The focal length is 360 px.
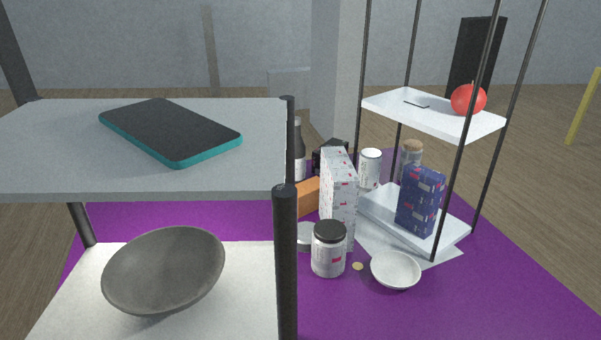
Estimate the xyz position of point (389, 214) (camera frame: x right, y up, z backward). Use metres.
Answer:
(0.243, -0.123, -0.988)

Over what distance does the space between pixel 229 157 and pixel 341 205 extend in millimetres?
525

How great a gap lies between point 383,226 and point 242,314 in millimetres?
590

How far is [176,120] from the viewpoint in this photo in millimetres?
365

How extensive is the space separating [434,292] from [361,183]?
0.402 metres

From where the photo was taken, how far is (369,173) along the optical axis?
1074mm

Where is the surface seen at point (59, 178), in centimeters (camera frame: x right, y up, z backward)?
(-19.1, -0.6, -28.7)

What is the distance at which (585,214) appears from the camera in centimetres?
226.0

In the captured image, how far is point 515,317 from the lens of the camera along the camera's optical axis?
2.395 feet

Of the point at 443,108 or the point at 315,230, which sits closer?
the point at 315,230

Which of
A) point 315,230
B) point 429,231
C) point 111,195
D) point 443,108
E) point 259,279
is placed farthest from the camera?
point 429,231

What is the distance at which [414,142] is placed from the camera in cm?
110.9

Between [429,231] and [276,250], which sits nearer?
[276,250]

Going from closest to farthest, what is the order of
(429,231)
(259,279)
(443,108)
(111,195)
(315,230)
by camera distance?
(111,195) < (259,279) < (315,230) < (443,108) < (429,231)

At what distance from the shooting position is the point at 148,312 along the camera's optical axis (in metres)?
0.403

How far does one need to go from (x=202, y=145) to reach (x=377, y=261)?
630mm

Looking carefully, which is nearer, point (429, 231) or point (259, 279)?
point (259, 279)

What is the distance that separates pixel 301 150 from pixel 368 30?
0.380 meters

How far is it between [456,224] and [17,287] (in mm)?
2004

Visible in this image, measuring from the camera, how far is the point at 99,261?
52.9 centimetres

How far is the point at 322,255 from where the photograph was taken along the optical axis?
780 mm

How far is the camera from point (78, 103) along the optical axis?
0.430 meters

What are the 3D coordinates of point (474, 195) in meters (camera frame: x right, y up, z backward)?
(1.167, -0.174, -2.428)
